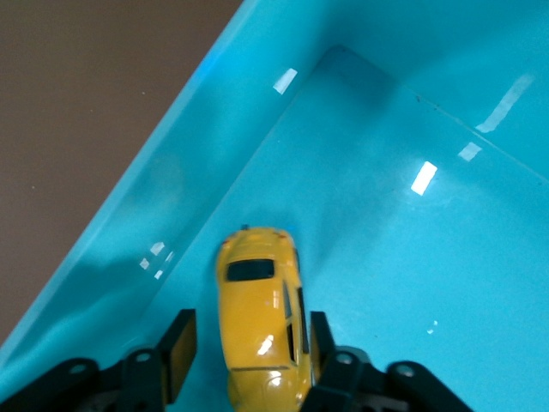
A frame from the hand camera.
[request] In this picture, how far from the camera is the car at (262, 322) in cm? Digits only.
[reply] 16.3
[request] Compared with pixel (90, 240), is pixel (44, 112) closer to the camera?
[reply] No.
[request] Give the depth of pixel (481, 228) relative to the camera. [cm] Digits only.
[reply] 19.9
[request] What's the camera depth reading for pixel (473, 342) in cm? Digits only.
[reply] 19.7
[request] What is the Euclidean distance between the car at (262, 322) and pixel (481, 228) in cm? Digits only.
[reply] 14.3
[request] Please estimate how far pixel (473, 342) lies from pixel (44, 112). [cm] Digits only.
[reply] 30.8
